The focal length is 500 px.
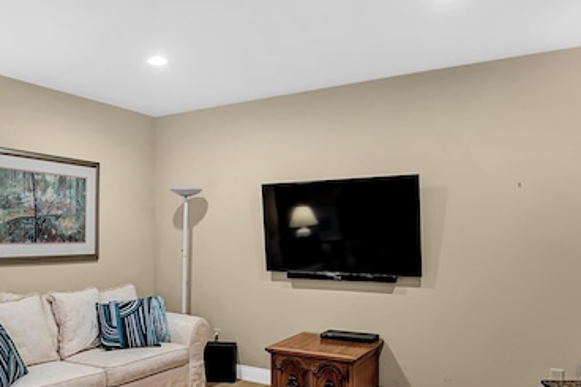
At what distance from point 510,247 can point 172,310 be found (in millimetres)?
3224

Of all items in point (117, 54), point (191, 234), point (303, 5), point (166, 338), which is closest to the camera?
point (303, 5)

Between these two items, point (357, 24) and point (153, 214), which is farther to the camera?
point (153, 214)

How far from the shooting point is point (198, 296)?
505cm

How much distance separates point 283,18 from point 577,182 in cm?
232

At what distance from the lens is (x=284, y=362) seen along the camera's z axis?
3.87 m

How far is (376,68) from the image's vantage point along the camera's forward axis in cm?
414

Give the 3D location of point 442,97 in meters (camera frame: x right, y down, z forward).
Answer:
(1.15, -0.73, 4.19)

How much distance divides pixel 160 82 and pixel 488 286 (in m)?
3.05

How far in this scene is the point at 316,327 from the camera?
14.8ft

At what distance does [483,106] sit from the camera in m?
4.06

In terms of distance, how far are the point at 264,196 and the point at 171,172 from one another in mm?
1230

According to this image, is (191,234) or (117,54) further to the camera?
(191,234)

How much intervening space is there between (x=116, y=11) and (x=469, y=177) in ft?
9.12

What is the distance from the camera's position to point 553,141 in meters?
3.86

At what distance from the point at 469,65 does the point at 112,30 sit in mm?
2633

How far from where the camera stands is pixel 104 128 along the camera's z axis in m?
4.81

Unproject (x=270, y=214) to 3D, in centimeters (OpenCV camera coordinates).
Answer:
(-20, 20, 466)

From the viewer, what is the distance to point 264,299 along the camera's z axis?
15.5 ft

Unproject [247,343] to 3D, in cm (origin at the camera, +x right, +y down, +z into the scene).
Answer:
(-43, 146, 479)

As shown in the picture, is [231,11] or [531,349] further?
[531,349]

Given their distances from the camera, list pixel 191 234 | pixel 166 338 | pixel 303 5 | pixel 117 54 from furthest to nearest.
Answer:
1. pixel 191 234
2. pixel 166 338
3. pixel 117 54
4. pixel 303 5

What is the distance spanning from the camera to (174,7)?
2883mm
